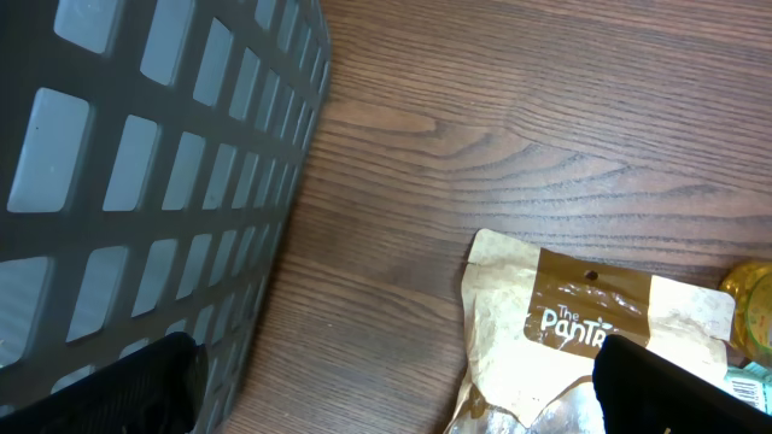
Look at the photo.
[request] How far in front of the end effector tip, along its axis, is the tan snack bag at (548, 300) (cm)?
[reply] approximately 12cm
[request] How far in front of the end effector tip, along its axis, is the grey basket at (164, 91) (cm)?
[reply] approximately 5cm
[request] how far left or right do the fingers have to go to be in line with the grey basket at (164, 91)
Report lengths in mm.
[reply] left 63mm
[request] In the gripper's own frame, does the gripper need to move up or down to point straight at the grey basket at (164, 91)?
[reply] up
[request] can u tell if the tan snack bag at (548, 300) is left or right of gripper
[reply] right
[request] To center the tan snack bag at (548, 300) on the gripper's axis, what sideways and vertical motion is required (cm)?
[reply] right 10cm, down 8cm
